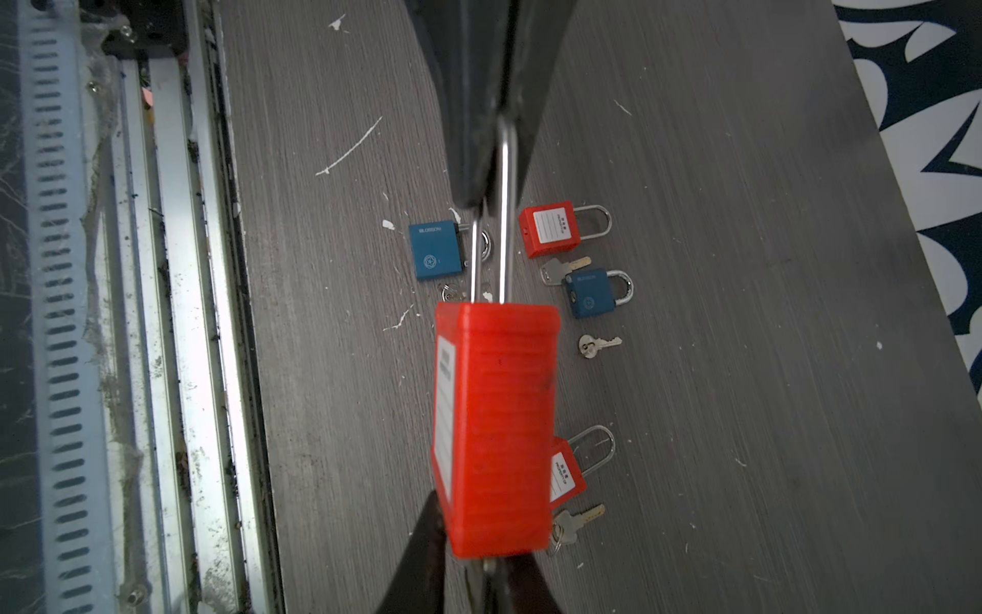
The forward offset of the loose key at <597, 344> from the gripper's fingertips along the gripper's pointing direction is 20.3 cm.
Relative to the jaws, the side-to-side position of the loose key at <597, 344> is 12.0 cm right.
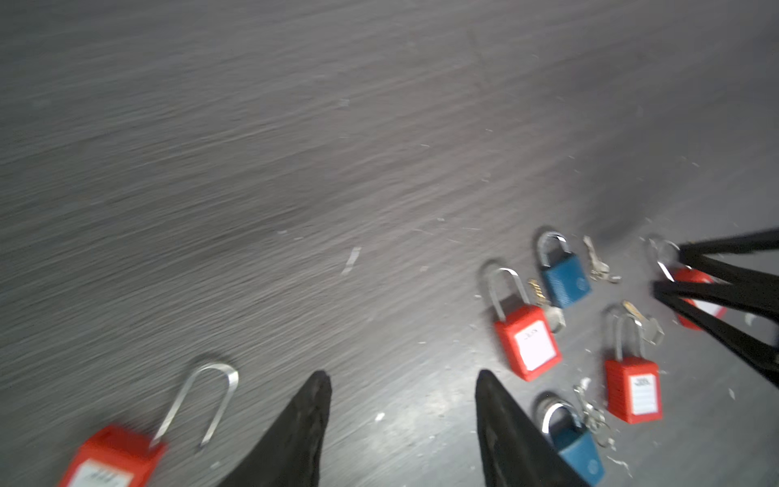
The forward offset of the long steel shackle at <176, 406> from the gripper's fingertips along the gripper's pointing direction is 5.7 cm.
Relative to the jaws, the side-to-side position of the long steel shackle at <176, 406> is 15.2 cm left.
